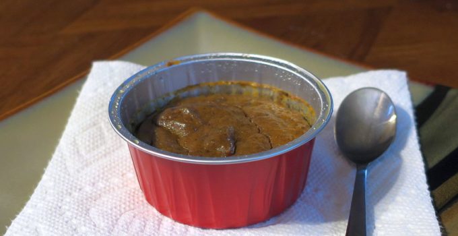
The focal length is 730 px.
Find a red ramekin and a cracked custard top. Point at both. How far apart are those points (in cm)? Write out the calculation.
Red ramekin: at (227, 174), depth ≈ 25.9 cm
Cracked custard top: at (225, 124), depth ≈ 28.6 cm
Gap across the image ≈ 1.8 cm
Depth gap = 28.6 - 25.9 = 2.7 cm
Distance = sqrt(gap across the image^2 + depth gap^2) = sqrt(1.8^2 + 2.7^2) = 3.2 cm
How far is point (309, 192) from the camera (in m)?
0.29
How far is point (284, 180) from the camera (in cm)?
27.2
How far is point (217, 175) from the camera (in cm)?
25.9
